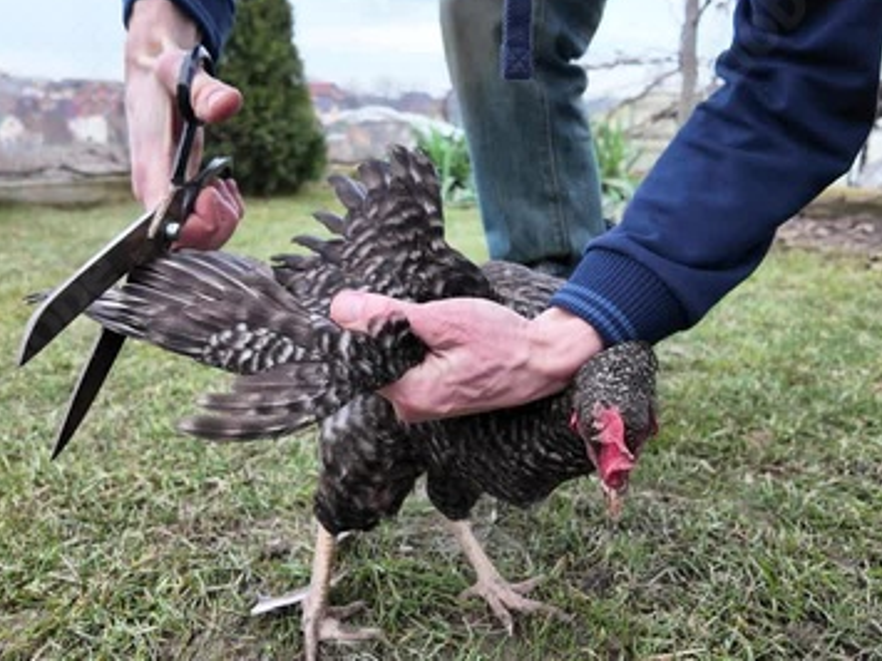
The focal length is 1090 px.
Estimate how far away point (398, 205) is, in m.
0.701
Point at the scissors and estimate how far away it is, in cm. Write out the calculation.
Pixel: (125, 259)
Edges: (55, 458), (209, 55)
Span in pixels = sqrt((209 - 55)^2 + (458 - 55)^2) = 431 px
Physical span: about 25.9 cm
Distance from the camera = focal length * physical span / span in pixels = 1090 * 25.9 / 431 = 65.5 cm
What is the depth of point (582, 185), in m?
0.940
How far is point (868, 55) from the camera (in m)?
0.560
